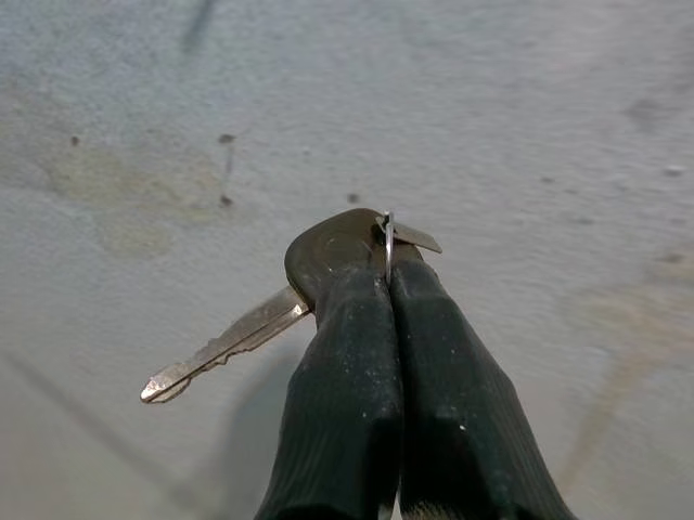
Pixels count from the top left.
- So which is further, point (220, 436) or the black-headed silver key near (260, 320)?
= point (220, 436)
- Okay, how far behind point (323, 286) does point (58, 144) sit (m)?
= 0.065
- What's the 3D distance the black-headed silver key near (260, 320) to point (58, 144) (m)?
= 0.107
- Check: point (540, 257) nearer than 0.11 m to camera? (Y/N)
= N
